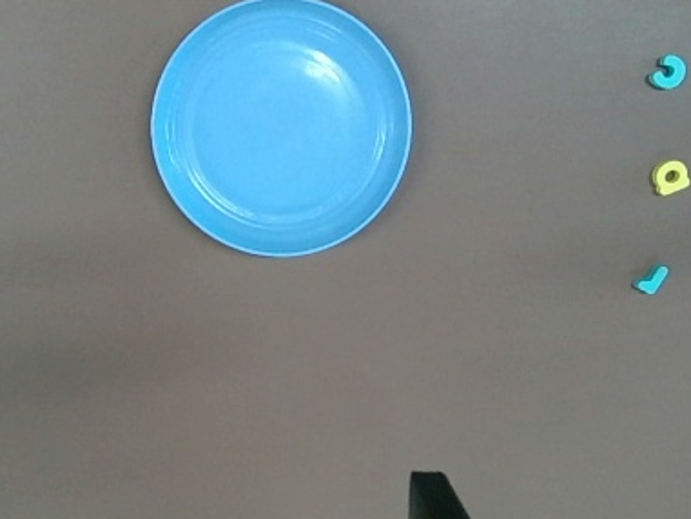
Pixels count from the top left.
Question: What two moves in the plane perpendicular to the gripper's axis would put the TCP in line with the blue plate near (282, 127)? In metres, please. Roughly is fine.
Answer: right: 0.03 m / up: 0.10 m

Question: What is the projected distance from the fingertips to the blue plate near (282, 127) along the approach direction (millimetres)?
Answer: 397 mm

